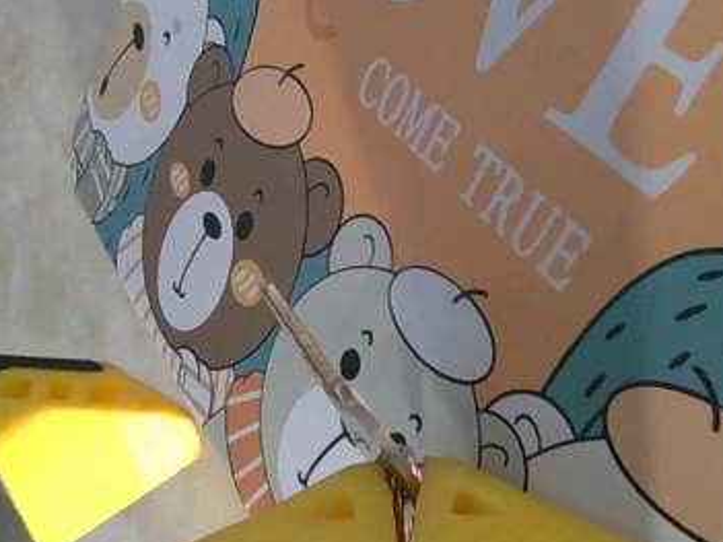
(1) Give an estimate of the distance between the spot at pixel (215, 339) and the key at (326, 376).
Solution: about 3.3 cm
(2) Give an estimate of the distance between the spot at pixel (408, 487) and the spot at pixel (445, 126).
Solution: about 4.4 cm
(3) Give an estimate of the distance between the spot at pixel (454, 9) and the spot at pixel (289, 182).
Solution: about 4.0 cm
